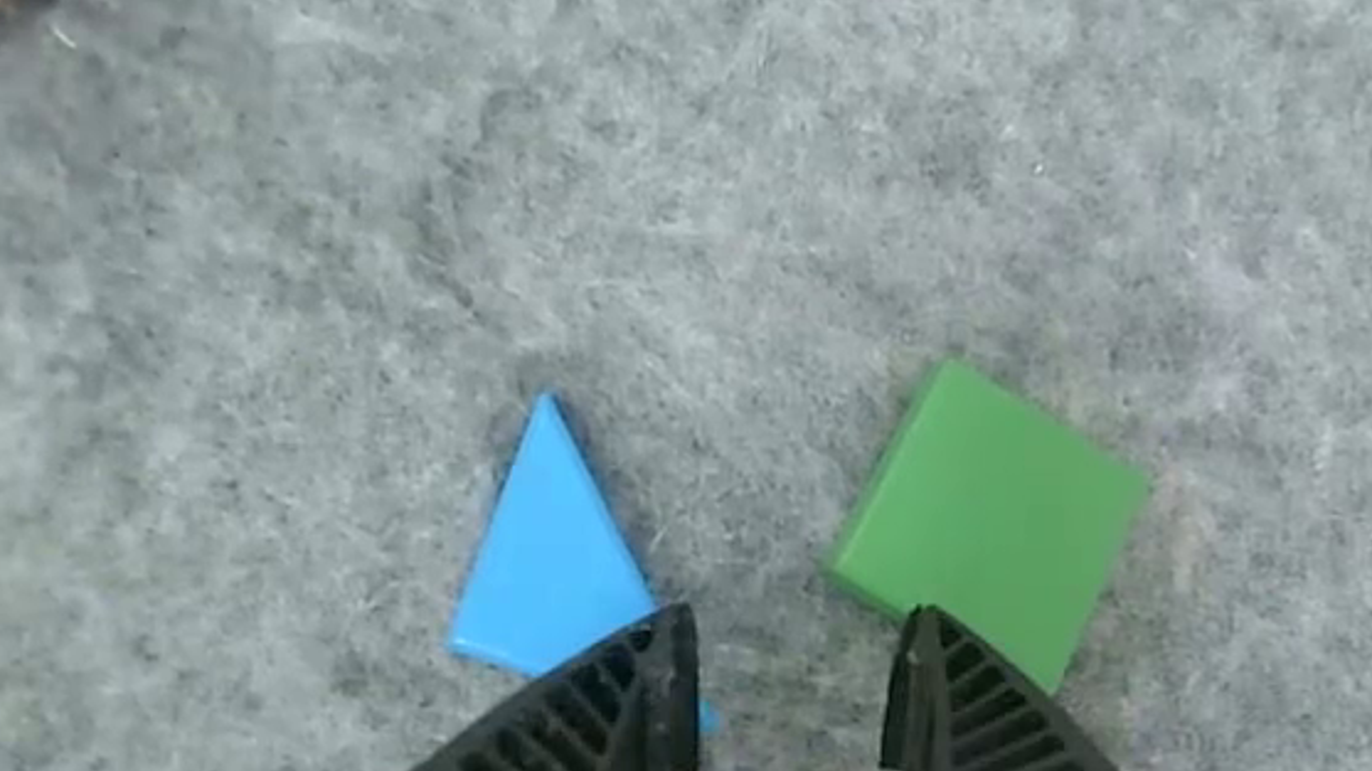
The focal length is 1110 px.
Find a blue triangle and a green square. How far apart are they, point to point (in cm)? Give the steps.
Blue triangle: pixel (552, 565), depth: about 14.0 cm
Green square: pixel (988, 518), depth: about 15.3 cm
Offset in the image plane: about 5.8 cm
Depth offset = 15.3 - 14.0 = 1.3 cm
Straight-line distance = sqrt(offset in the image plane^2 + depth offset^2) = sqrt(5.8^2 + 1.3^2) = 5.9 cm
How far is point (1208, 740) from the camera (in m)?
0.167
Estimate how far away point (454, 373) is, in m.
0.148
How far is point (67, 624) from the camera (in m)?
0.132
